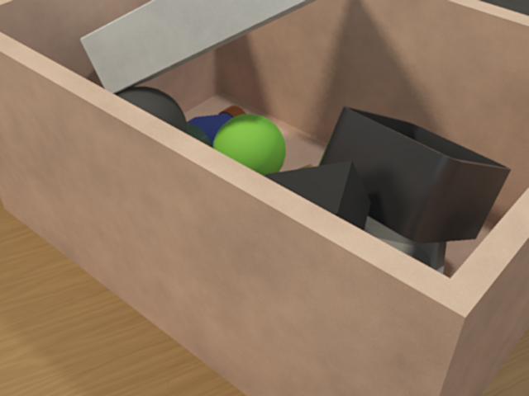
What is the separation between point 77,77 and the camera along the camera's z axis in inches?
14.79

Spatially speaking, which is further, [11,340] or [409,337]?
[11,340]

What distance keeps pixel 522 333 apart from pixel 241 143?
0.237 m

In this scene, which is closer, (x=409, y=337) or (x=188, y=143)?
(x=409, y=337)

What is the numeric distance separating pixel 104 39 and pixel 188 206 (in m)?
0.178

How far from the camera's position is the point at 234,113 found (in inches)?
22.88

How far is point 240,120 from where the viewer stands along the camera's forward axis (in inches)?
19.45

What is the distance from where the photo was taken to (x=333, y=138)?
40.4cm

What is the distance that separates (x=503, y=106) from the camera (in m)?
0.472

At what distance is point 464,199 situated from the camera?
0.391 metres

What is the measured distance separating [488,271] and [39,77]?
0.881 ft

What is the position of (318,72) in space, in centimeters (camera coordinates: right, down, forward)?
(4.7, -11.0, 57.4)

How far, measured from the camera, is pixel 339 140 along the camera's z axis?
0.401 m

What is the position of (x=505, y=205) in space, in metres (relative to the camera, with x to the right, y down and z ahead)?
(0.188, 0.005, 0.514)

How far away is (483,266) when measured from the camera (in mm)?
268

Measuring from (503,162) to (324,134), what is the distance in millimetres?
171

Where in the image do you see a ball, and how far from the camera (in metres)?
[252, 143], 0.484 metres

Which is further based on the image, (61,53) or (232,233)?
(61,53)
